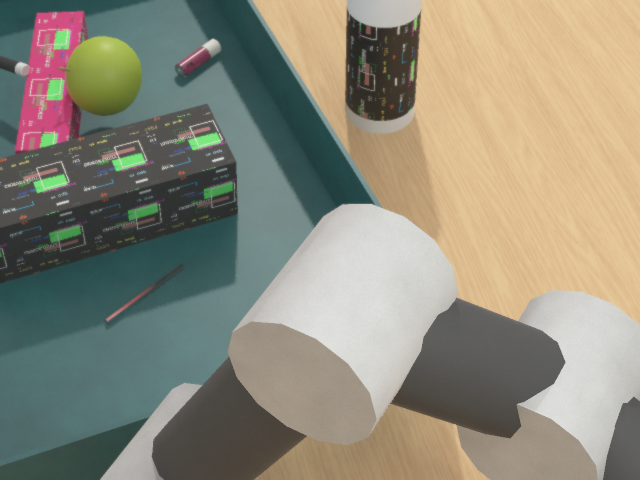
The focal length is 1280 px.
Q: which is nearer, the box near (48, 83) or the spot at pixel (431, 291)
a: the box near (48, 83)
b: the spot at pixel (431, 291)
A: b: the spot at pixel (431, 291)
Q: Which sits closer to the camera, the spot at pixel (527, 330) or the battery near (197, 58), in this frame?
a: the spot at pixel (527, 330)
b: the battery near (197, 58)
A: a: the spot at pixel (527, 330)
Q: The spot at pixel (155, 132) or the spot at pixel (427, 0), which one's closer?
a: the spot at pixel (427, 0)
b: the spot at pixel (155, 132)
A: b: the spot at pixel (155, 132)
